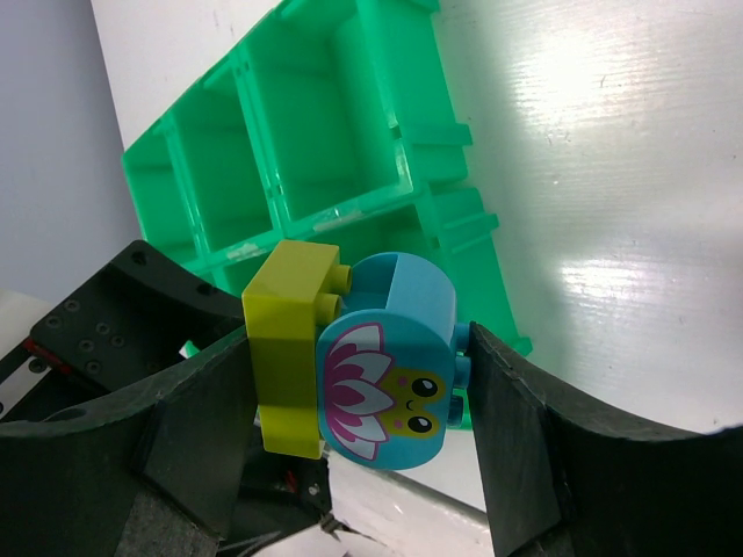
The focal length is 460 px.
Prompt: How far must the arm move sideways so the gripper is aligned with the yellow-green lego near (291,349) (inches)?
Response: 0.8 in to the left.

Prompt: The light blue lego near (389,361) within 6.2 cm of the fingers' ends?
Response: yes

